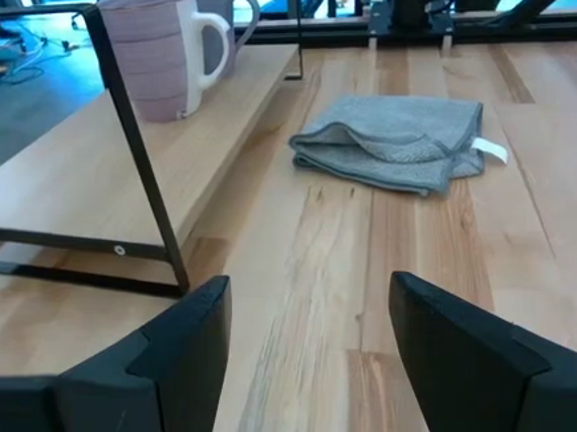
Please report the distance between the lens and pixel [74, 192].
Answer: 0.31 m
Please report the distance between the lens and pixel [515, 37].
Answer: 0.64 m
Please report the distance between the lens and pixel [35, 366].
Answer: 0.25 m
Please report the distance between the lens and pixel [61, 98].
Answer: 2.93 m
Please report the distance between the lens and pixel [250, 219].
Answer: 0.35 m
